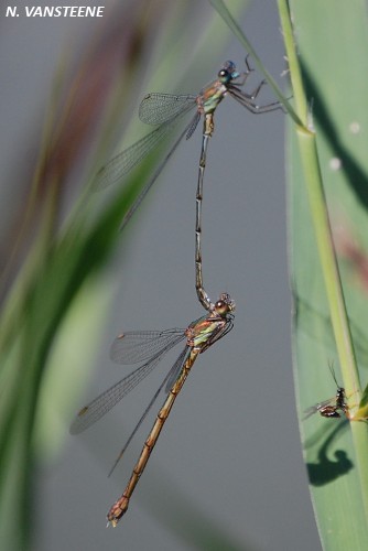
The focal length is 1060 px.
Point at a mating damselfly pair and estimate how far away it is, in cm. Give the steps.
Location: (216, 312)
Endpoints: (114, 524), (229, 61)
Size in pixels = √((229 − 114)² + (524 − 61)²) = 477 px
True size ≈ 7.6 cm
Distance = focal length × true size / size in pixels = 1060 × 7.6 / 477 = 16.9 cm
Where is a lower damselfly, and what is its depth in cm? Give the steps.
Location: (170, 384)
Endpoints: (108, 522), (223, 293)
Size in pixels = √((223 − 108)² + (522 − 293)²) = 256 px
True size ≈ 4.1 cm
Distance = focal length × true size / size in pixels = 1060 × 4.1 / 256 = 17.0 cm
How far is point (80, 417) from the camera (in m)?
0.17
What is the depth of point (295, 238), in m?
0.14
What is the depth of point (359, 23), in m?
0.14
